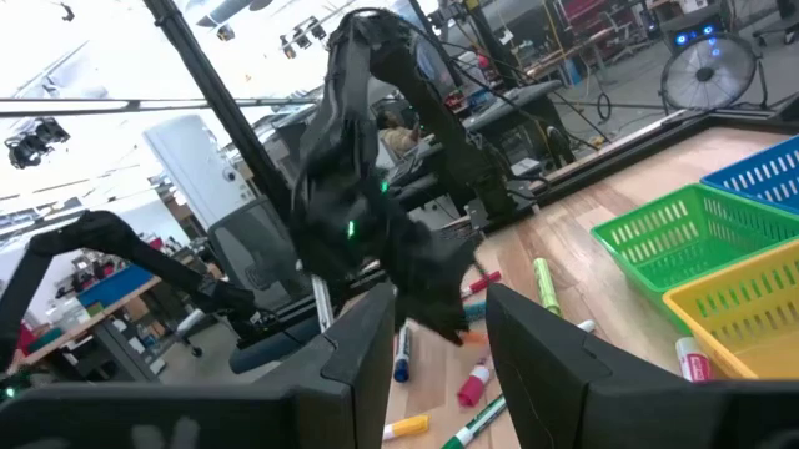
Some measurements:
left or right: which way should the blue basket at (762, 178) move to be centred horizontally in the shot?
left
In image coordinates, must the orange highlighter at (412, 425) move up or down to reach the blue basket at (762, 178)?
up
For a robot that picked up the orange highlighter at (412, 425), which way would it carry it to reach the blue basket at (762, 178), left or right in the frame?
right
